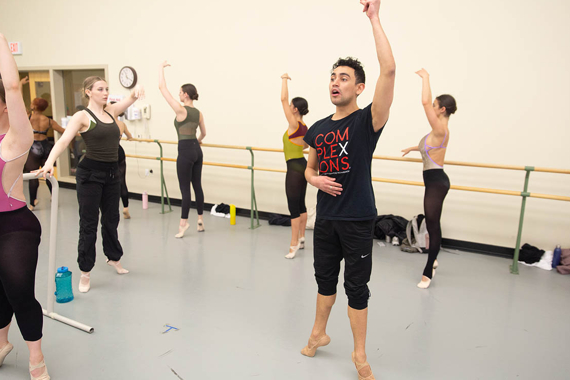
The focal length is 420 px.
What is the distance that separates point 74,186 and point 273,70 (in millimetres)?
4704

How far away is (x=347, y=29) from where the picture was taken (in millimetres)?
5120

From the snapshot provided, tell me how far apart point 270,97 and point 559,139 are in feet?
11.3

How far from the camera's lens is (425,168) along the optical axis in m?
3.57

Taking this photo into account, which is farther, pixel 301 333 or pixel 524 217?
pixel 524 217

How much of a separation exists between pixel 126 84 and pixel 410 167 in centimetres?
472

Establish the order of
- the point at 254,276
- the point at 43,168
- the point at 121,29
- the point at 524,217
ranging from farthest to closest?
1. the point at 121,29
2. the point at 524,217
3. the point at 254,276
4. the point at 43,168

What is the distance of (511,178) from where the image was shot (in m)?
4.50

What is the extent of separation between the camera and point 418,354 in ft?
8.31

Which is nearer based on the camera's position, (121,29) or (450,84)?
(450,84)

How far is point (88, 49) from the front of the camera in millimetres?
7180

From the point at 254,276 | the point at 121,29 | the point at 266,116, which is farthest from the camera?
the point at 121,29

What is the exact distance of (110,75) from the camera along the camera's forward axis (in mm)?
7018

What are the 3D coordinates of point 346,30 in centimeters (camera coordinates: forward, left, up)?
(512, -76, 196)

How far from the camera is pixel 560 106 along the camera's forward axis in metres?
4.23

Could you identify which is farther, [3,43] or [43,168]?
[43,168]

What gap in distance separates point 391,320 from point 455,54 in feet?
10.3

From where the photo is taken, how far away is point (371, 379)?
2206 millimetres

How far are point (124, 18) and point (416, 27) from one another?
15.2 feet

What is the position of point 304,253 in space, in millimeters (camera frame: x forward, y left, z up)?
(4460, -208, -679)

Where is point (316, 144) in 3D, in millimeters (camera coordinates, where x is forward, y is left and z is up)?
(2253, -169, 244)

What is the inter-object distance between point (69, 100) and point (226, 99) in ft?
12.1

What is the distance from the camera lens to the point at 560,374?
2363 mm
